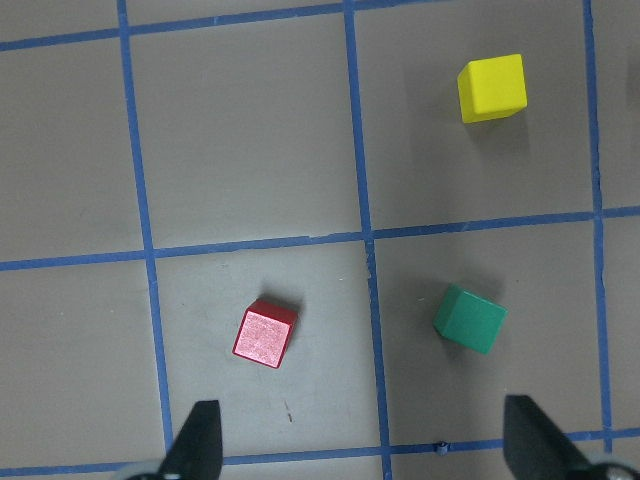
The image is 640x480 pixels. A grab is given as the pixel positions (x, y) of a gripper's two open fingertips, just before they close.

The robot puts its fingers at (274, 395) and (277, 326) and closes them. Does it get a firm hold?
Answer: No

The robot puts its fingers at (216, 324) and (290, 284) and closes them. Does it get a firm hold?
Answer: No

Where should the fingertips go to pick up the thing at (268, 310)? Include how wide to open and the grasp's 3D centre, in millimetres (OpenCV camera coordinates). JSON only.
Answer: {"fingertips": [[234, 320], [299, 342]], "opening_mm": 71, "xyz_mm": [-58, 93, 485]}

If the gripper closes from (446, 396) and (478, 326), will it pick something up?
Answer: No

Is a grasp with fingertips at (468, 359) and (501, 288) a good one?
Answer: Yes

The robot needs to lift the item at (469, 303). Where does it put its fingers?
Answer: [[441, 346], [488, 282]]

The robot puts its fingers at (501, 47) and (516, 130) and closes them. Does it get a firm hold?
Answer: Yes

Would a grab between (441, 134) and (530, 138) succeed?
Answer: No

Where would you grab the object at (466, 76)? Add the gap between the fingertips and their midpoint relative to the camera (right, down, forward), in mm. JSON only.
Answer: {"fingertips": [[471, 54], [502, 131]], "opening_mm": 82, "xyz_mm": [164, -148, 462]}

